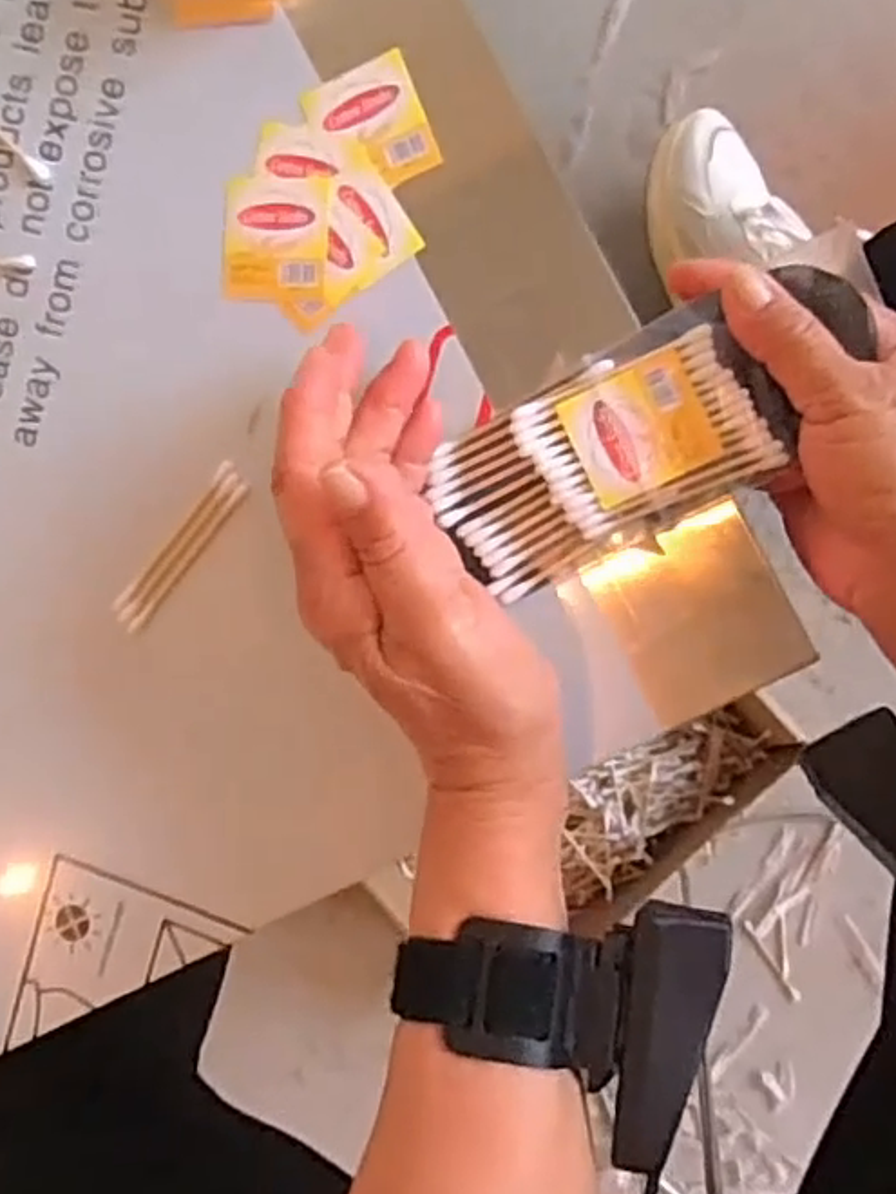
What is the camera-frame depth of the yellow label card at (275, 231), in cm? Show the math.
Opposite edges: (275, 178), (275, 304)
Physical span across the line of sight ≈ 4.5 cm
Apparent span = 304 − 178 = 126 px
Focal length ≈ 1010 px
Depth = focal length × physical span ÷ apparent span = 1010 × 4.5 ÷ 126 = 36.1 cm
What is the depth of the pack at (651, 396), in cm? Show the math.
Opposite edges: (432, 511), (875, 289)
Physical span across the line of sight ≈ 16.6 cm
Apparent span = √((875 − 432)² + (511 − 289)²) = 496 px
Depth = focal length × physical span ÷ apparent span = 1010 × 16.6 ÷ 496 = 33.8 cm
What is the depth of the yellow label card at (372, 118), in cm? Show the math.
Opposite edges: (347, 71), (404, 185)
Physical span across the line of sight ≈ 4.5 cm
Apparent span = √((404 − 347)² + (185 − 71)²) = 127 px
Depth = focal length × physical span ÷ apparent span = 1010 × 4.5 ÷ 127 = 35.8 cm
